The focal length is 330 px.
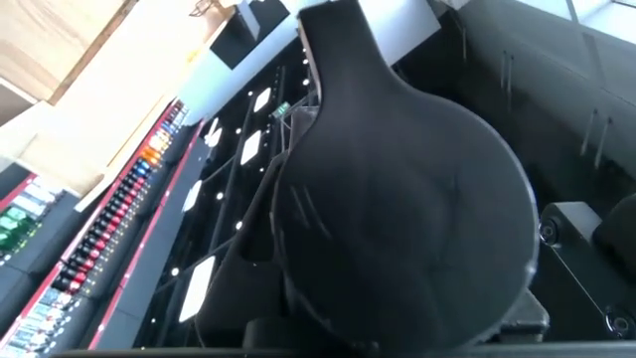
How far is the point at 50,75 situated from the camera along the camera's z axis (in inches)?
25.04

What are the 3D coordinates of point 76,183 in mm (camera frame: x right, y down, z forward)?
(-581, 11, 792)

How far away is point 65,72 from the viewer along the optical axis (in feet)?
2.082

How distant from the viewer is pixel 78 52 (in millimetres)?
616

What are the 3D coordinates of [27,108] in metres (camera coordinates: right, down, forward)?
(-0.578, -0.142, 0.655)

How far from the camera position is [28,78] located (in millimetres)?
637

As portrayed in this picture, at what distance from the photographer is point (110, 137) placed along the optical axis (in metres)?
0.898

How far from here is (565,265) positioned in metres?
0.218

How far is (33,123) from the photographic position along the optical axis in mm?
636

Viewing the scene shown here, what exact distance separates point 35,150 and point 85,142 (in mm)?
113

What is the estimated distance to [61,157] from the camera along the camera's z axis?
751 mm

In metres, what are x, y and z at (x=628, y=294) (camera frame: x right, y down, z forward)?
(0.177, 0.065, 0.181)

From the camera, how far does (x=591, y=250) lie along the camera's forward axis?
202 millimetres
